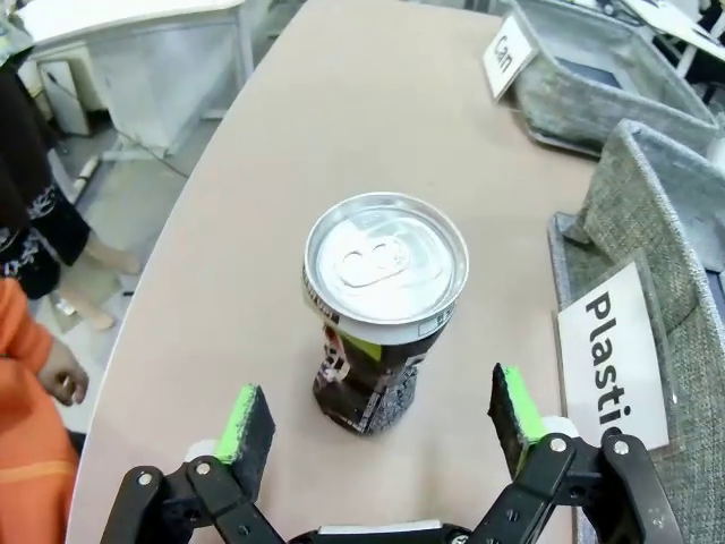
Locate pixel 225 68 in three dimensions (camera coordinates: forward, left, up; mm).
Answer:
(1944, 748, 1139)

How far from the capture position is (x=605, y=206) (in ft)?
0.79

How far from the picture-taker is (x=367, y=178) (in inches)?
13.09

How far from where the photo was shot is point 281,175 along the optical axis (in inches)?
13.07

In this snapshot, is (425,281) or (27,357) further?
(27,357)

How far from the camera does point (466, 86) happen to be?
1.406 feet

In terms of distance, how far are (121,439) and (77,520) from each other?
0.214ft

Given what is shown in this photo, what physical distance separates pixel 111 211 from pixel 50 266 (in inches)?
23.92

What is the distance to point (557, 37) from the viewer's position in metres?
0.49

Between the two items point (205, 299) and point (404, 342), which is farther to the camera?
point (205, 299)

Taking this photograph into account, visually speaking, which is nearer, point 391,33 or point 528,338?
point 528,338

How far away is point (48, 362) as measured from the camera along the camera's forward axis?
373 mm

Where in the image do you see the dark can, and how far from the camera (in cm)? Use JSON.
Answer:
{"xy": [383, 272], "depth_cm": 12.8}

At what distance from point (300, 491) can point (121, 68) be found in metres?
1.77

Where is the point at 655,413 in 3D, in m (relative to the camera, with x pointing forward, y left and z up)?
(0.161, -0.146, -0.067)

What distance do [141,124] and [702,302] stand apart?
77.52 inches

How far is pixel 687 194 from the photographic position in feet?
0.88

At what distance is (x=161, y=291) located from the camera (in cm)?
26.6
